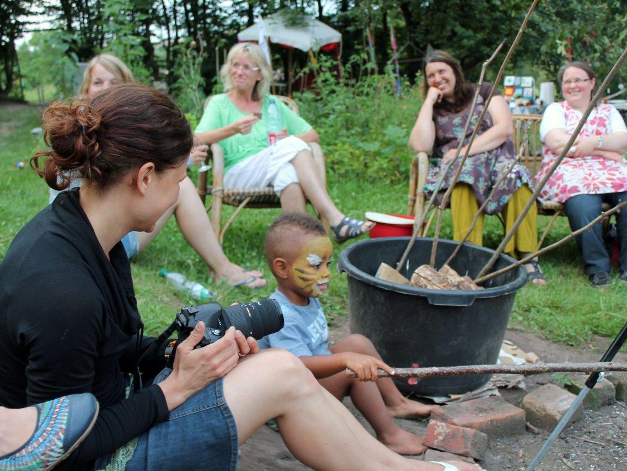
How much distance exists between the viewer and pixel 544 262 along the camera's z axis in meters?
4.35

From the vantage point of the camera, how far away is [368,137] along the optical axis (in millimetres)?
7044

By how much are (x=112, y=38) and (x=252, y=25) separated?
16.3ft

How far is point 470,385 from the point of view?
2632mm

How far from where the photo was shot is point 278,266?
7.49 ft

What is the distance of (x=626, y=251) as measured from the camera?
4.00 m

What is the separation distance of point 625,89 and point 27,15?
14.1 m

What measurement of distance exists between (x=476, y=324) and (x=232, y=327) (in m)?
1.20

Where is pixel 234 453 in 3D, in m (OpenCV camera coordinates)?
(-0.19, 0.53, 1.50)

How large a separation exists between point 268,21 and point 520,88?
20.7 ft

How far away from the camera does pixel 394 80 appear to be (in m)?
8.57

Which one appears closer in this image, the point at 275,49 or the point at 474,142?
the point at 474,142

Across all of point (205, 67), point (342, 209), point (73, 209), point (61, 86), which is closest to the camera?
point (73, 209)

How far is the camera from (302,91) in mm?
11795

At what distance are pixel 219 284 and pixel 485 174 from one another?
1.84 m

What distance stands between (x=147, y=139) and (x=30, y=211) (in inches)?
152

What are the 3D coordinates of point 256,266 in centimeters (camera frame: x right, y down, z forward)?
(-37, 20, 398)

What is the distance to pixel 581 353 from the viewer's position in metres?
3.12

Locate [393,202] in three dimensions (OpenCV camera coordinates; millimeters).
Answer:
(755, -313, 5811)

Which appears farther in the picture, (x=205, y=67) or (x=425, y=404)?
(x=205, y=67)

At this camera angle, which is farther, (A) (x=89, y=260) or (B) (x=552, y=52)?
(B) (x=552, y=52)

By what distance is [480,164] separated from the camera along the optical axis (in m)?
3.97

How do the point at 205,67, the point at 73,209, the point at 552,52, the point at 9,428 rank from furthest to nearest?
the point at 205,67 > the point at 552,52 > the point at 73,209 > the point at 9,428
